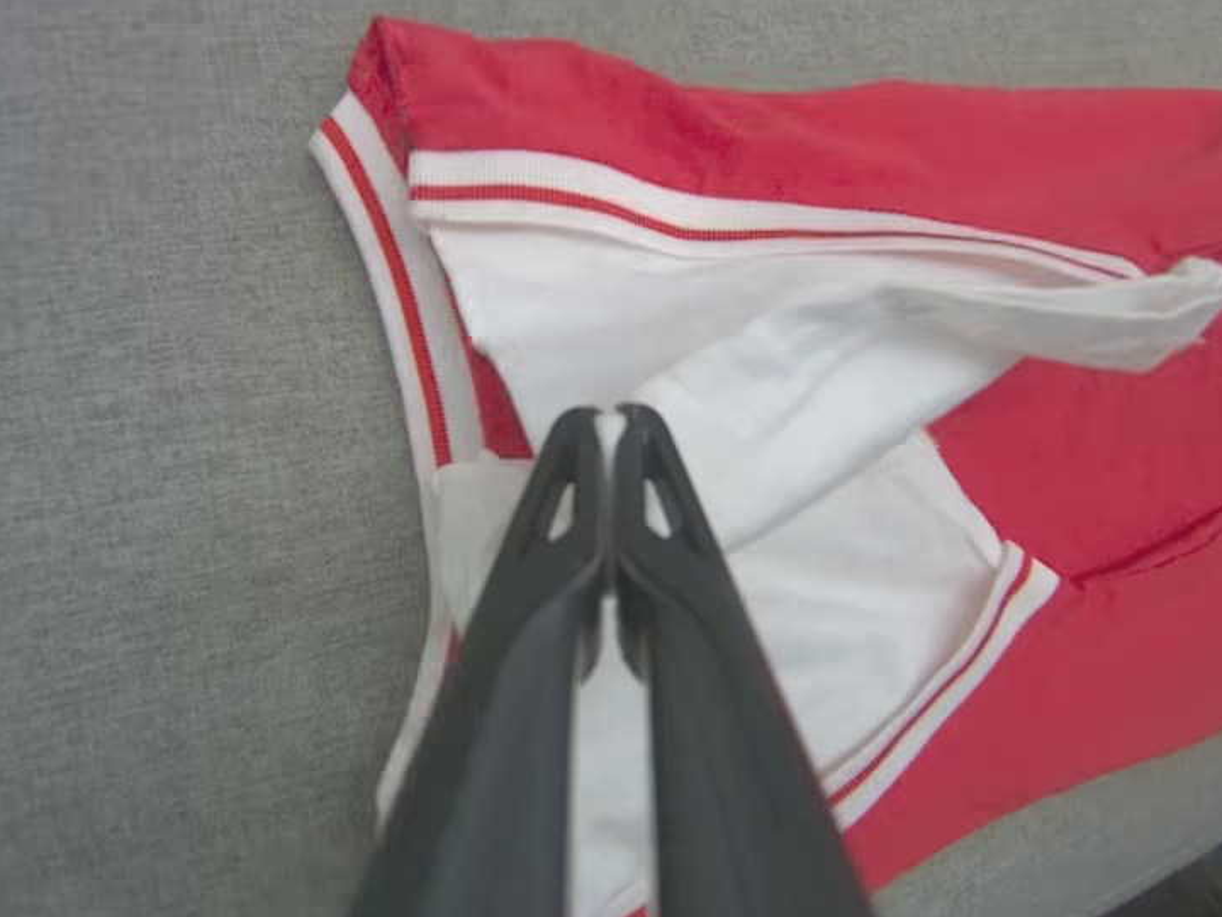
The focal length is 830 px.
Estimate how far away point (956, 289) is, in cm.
16.9
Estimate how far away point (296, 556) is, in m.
0.165
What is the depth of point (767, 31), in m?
0.225
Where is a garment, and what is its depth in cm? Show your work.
Location: (1051, 517)
Endpoints: (967, 830), (991, 90)
Apparent size = sqrt((991 - 967)^2 + (830 - 90)^2) = 740 px
Actual size ≈ 19.6 cm
Distance = focal length * actual size / apparent size = 830 * 19.6 / 740 = 22.0 cm
